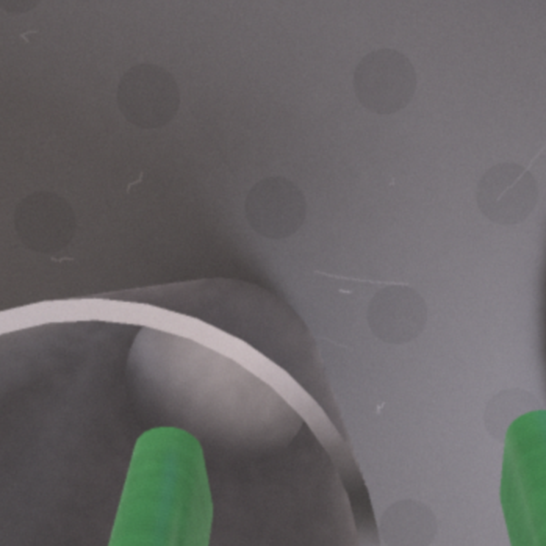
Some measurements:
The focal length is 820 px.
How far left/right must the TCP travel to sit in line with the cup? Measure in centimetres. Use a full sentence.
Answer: Laterally, the cup lies away from the gripper tips by 6.5 centimeters left.
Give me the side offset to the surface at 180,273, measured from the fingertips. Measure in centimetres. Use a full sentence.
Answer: The lateral move that lines the hand up with the surface at 180,273 is 4.4 centimeters left.
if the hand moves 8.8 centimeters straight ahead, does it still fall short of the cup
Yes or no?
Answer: no
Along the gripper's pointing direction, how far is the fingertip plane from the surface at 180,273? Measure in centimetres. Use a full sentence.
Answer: Projected onto the approach axis, the distance from the fingertips to the surface at 180,273 comes to 10.5 centimeters.
